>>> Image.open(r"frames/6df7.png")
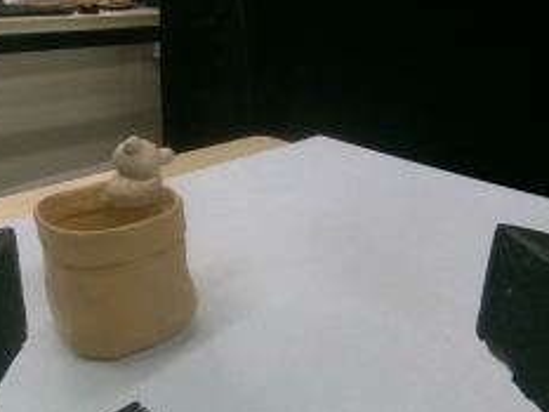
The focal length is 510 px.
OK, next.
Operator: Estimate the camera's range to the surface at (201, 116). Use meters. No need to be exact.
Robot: 1.44 m
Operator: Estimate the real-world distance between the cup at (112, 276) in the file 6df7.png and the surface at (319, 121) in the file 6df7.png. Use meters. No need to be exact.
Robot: 1.16 m
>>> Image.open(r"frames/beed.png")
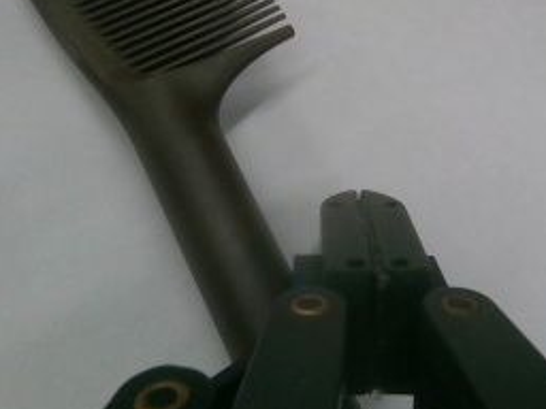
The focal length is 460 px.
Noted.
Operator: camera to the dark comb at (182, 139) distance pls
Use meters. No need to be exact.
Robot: 0.09 m
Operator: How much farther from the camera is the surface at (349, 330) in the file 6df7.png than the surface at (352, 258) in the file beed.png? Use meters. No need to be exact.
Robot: 0.22 m
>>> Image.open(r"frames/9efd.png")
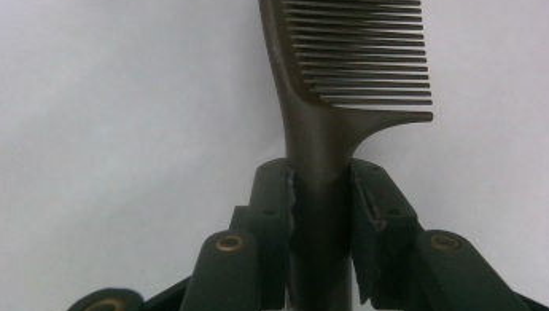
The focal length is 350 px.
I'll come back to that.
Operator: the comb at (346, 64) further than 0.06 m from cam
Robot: Yep
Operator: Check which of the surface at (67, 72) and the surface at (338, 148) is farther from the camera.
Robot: The surface at (67, 72)
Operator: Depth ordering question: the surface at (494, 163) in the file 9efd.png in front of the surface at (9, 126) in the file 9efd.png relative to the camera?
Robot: Nope
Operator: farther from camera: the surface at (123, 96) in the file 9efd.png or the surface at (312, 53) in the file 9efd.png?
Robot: The surface at (123, 96) in the file 9efd.png
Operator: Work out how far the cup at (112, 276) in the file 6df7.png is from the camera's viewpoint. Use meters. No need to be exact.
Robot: 0.24 m
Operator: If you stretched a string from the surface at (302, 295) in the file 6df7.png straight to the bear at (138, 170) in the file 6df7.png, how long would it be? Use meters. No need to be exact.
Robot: 0.14 m
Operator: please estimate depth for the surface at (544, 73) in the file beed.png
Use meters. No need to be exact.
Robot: 0.15 m
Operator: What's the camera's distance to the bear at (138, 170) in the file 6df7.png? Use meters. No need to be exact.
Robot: 0.27 m
